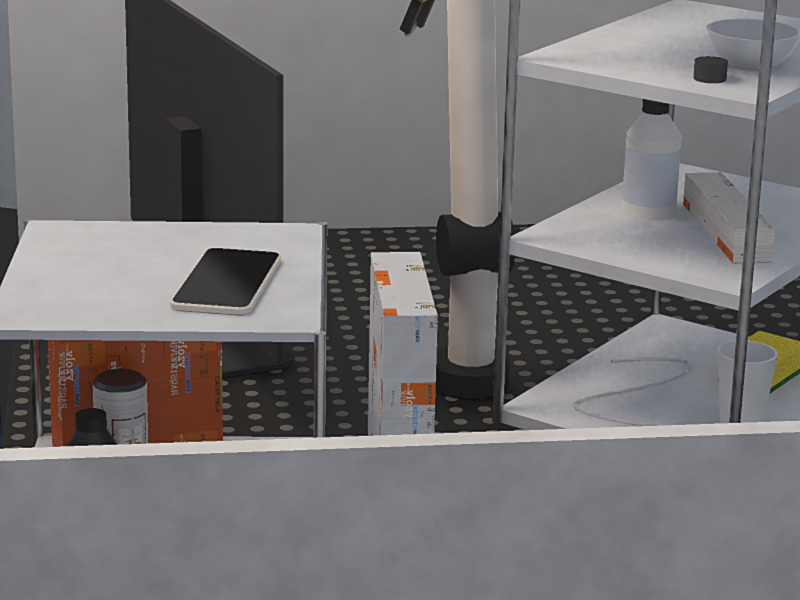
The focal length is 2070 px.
Input: Depth to the cup at (753,379), please. Give it in centimeters. Just the number.
Output: 223
Input: Would you say the bowl at (747,39) lies more than 100 cm from where the camera is?
Output: yes
Input: Which sits closer to the camera, the phone at (226,281) or the surface at (109,69), in this frame?
Output: phone at (226,281)
Input: I need to know which is nearer the camera, the surface at (623,12) or the box at (725,215).
Output: box at (725,215)
Input: How far away from the viewer does the surface at (795,256) sit (centimeters)? Just the number.
Output: 221
Input: Please compare the surface at (725,490) and the surface at (59,341) and say which is nearer to the camera.
Output: surface at (725,490)
Input: Please verify whether the lens is less than 300 cm from the surface at (456,322).
Output: yes
